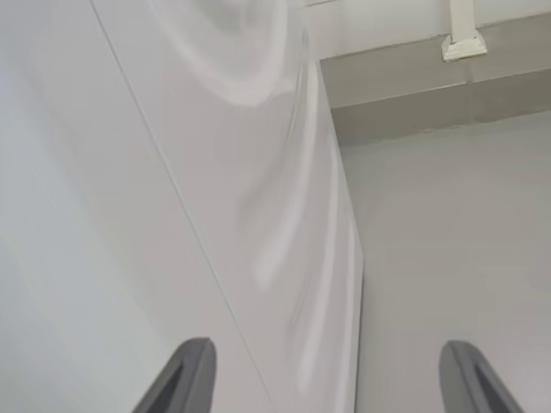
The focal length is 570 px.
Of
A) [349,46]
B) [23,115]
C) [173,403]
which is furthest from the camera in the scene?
[349,46]

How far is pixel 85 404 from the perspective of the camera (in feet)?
0.797

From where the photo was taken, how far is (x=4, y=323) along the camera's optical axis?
221mm

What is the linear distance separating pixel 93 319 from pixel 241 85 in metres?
0.183

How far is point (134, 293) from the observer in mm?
203

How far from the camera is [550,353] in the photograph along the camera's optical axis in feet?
1.774

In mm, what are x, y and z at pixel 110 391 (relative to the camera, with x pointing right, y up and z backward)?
(-71, -78, -235)

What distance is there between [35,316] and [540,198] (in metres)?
0.708

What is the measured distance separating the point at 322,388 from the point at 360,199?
497 millimetres

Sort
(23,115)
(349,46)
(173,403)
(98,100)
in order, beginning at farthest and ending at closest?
(349,46)
(98,100)
(23,115)
(173,403)

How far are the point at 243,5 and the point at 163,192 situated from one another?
19.6 centimetres

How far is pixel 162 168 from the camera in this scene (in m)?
0.231

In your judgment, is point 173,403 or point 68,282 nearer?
point 173,403

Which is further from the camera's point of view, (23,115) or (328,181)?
(328,181)

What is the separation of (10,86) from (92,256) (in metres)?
0.057

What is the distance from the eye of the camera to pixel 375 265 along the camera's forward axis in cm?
73.9

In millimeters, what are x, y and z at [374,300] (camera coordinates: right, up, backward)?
(119, -114, -682)

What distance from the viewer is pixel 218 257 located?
265mm

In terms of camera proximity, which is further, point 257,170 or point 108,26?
point 257,170

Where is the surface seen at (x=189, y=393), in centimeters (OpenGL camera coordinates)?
(-1.4, -3.0, -8.9)

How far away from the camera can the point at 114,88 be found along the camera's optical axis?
0.674 feet

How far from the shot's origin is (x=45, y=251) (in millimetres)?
197

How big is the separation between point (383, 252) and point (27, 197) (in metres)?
0.615
